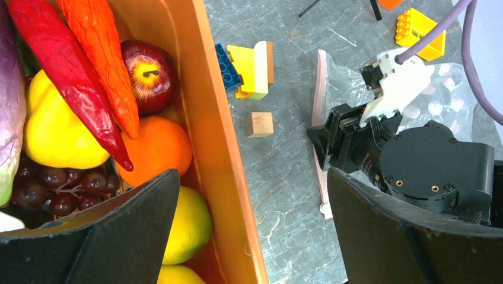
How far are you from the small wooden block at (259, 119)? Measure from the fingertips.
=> 203 millimeters
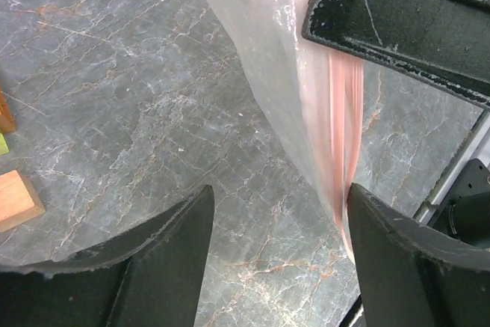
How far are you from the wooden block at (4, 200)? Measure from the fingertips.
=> 199 millimeters
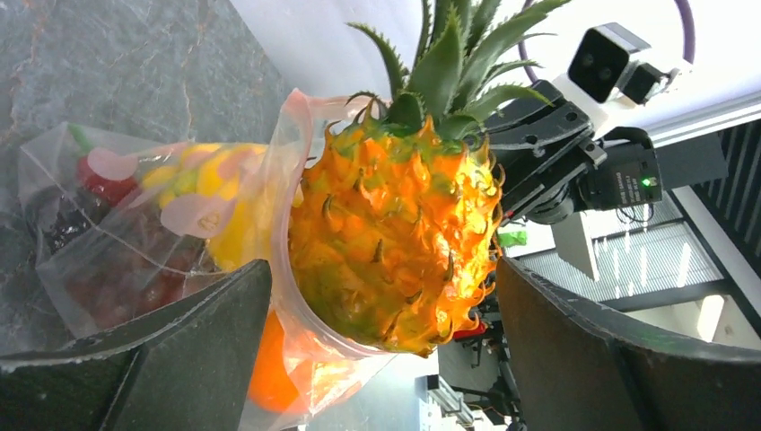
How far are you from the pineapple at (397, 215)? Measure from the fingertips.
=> 27 millimeters
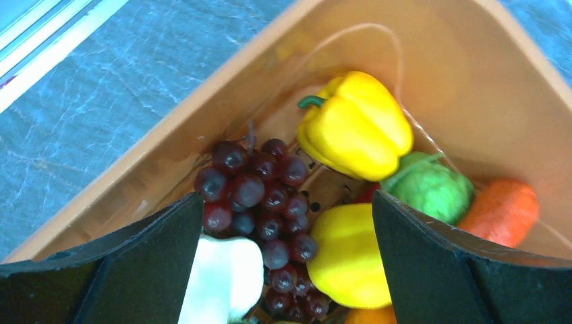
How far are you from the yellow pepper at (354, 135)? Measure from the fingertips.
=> 84 millimeters
